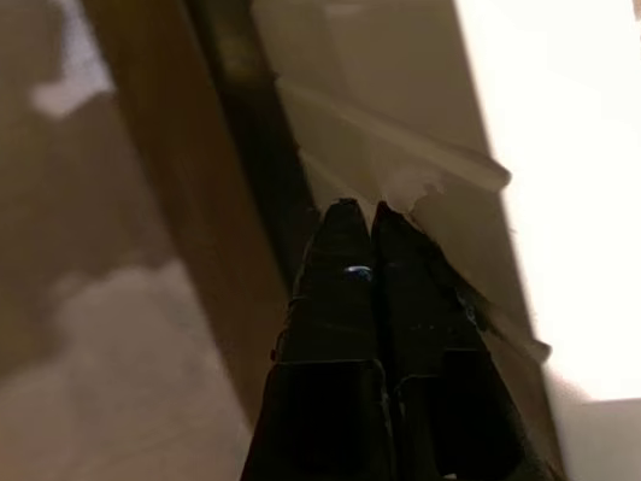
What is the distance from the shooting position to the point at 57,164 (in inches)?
18.71

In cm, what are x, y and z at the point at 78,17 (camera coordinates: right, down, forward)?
(-14.3, -13.1, 45.7)

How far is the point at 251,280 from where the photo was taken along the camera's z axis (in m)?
0.522

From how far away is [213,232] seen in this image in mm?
509

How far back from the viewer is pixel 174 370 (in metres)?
0.529

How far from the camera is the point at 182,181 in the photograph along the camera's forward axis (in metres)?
0.495

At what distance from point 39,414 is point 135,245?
0.135m

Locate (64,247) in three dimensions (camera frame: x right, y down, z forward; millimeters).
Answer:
(-164, 5, 490)

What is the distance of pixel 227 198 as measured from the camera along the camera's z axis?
0.505 metres

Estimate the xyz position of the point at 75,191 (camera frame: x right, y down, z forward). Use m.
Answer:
(-0.154, -0.030, 0.482)

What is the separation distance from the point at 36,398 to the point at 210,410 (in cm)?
11.8

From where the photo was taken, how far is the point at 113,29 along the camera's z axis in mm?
463

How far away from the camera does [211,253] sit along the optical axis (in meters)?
0.512

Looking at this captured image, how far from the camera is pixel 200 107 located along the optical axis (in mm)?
485
